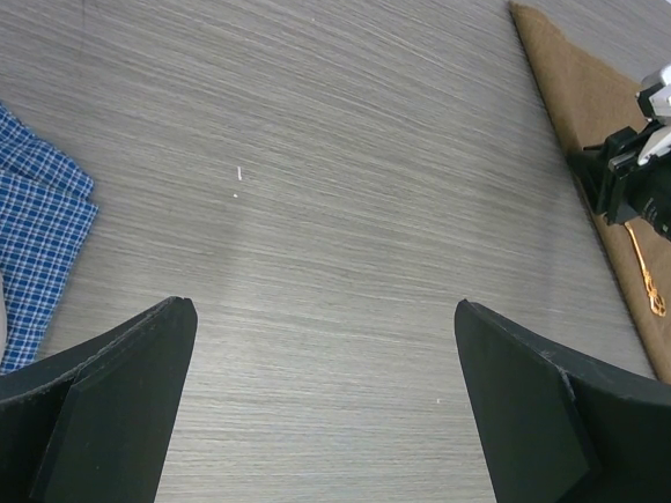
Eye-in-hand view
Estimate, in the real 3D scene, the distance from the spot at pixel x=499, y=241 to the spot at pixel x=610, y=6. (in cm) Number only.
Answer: 32.7
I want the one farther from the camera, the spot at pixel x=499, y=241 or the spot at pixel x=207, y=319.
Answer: spot at pixel x=499, y=241
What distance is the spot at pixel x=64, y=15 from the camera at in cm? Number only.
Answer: 30.2
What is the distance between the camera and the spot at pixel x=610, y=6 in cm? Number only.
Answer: 52.9
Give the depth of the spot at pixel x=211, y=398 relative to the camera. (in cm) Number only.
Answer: 34.3
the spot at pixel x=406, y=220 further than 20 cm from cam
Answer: Yes
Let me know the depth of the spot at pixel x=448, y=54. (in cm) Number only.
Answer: 43.3
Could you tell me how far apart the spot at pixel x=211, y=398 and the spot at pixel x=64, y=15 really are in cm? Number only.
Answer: 28.8
